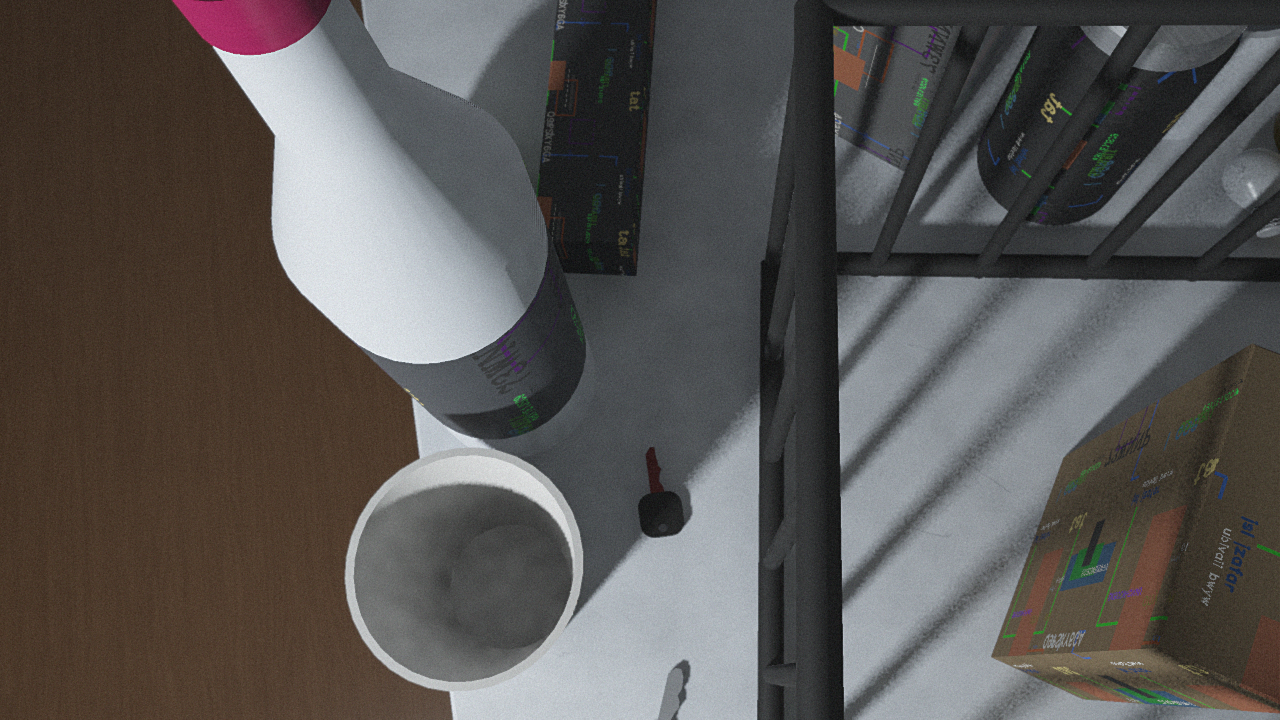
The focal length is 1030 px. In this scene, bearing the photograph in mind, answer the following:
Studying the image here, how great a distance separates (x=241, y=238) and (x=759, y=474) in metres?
0.971

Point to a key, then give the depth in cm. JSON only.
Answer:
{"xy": [659, 504], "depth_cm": 45.3}

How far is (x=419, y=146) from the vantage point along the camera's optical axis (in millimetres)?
255

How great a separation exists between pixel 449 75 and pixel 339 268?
0.923ft

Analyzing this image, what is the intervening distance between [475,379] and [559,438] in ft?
0.395

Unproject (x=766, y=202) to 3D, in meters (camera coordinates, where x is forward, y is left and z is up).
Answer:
(0.495, -0.061, 0.076)

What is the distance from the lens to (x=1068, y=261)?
1.522 ft

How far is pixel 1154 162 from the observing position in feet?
1.604

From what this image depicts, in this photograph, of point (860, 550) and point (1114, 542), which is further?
point (860, 550)

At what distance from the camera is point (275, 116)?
0.226 meters

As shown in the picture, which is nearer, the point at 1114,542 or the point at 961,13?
the point at 961,13

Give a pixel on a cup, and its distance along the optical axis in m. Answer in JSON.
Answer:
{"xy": [464, 569], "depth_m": 0.449}

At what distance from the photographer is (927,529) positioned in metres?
0.446

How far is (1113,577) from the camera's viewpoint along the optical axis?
325mm

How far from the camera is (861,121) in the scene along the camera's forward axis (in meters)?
0.479

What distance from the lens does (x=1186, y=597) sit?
10.82 inches

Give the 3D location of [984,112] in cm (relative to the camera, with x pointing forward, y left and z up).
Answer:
(50.2, -16.8, 12.1)

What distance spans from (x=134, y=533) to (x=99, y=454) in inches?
4.12
